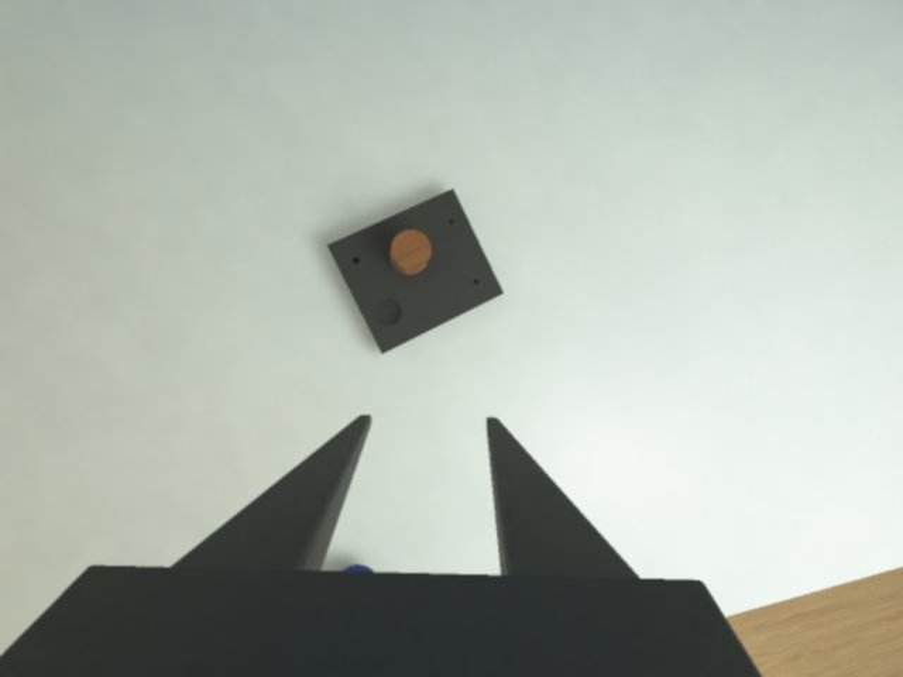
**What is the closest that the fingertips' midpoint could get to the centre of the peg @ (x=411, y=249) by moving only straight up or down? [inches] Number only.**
4.3

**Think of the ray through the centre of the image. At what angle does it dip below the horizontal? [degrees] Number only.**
81

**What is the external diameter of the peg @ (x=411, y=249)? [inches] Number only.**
1.3

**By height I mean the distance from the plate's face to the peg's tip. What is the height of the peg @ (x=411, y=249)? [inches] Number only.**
1.0

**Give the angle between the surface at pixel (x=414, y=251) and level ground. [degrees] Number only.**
0

